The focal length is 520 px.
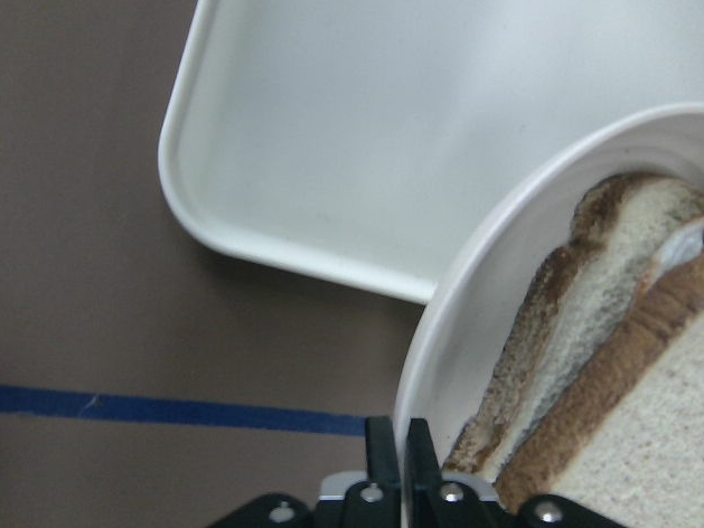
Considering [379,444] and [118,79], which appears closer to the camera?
[379,444]

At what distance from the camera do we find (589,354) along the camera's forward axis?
0.560 ft

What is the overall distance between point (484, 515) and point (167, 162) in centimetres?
14.4

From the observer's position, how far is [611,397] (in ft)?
0.558

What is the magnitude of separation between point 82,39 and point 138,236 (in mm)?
67

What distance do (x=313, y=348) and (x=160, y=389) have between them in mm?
65

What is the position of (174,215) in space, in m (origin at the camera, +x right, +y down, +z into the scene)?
(-0.066, -0.018, 0.192)

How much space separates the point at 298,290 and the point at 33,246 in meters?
0.097

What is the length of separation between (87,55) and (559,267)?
6.73 inches

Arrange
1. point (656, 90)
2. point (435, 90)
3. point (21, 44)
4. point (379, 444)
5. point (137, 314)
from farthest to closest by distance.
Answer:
point (656, 90)
point (435, 90)
point (137, 314)
point (21, 44)
point (379, 444)

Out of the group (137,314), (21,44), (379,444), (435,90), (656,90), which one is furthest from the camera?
(656,90)

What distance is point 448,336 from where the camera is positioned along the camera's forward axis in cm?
16.5

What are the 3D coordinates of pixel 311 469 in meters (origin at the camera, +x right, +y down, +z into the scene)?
(-0.019, 0.095, 0.239)

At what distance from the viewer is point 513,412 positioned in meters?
0.173

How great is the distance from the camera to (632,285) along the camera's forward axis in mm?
170

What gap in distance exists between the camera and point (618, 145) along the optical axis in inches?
6.69

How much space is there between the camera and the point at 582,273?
0.170m

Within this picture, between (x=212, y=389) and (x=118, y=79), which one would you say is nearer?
(x=118, y=79)

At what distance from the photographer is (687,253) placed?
0.168m

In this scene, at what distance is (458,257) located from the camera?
165 millimetres

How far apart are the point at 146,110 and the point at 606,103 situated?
22.9cm

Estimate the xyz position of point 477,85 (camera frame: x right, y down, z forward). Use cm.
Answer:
(5.7, -8.2, 23.8)

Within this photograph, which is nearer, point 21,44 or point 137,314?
point 21,44
